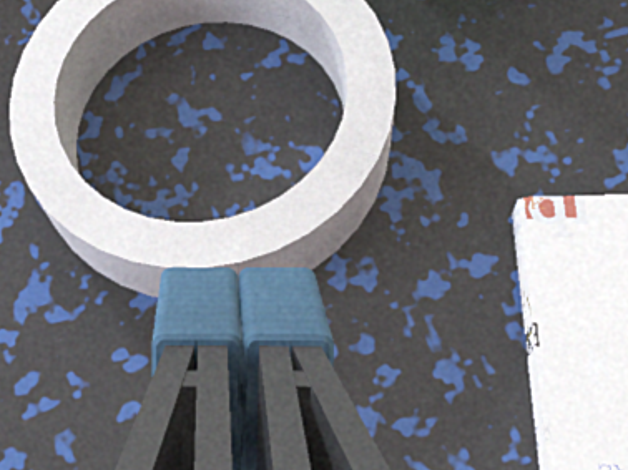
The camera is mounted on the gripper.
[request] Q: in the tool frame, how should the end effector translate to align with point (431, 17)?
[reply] right 5.9 cm, up 2.2 cm
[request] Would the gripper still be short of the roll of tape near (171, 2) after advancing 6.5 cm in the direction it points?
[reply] yes
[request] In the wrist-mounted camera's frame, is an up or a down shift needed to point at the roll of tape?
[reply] up
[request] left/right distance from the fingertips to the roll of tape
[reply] left 1.5 cm
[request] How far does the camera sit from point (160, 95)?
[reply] 27.4 cm
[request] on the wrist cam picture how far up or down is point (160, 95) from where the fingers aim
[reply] up 0.1 cm
